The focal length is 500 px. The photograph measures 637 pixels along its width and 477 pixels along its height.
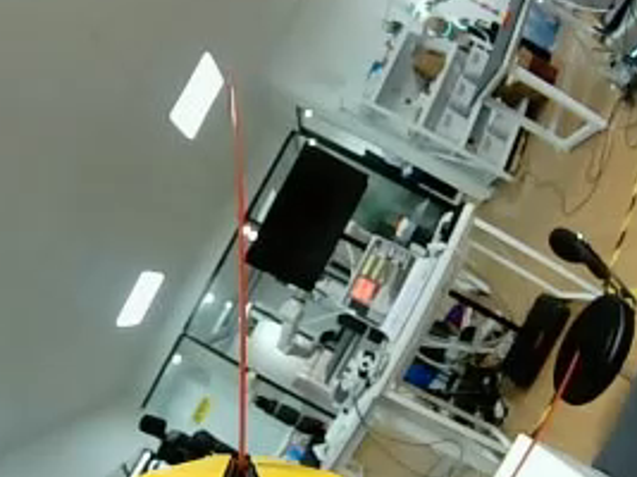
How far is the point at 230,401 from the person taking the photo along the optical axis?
5.775 metres

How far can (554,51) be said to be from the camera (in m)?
4.473

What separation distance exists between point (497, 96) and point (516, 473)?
4611mm

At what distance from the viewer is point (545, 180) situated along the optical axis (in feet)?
11.165

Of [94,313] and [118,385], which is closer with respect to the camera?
[94,313]

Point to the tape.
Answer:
(244,280)

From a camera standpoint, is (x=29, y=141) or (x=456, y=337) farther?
(x=456, y=337)

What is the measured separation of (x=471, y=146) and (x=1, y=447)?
4.816 metres

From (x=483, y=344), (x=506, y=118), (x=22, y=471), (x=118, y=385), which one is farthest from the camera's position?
(x=118, y=385)

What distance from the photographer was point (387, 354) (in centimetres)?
186.2

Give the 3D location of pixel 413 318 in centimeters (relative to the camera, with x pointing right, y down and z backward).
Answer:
(36.3, 29.7, -185.8)

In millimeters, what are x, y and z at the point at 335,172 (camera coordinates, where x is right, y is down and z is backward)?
(77, -293, -2247)

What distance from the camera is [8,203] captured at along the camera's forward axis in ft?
7.075

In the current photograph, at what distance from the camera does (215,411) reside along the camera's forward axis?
5768 millimetres

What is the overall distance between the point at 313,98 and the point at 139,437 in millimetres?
4116

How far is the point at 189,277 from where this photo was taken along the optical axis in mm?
5818

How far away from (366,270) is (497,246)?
6.554 ft

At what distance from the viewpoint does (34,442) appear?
3.696 m
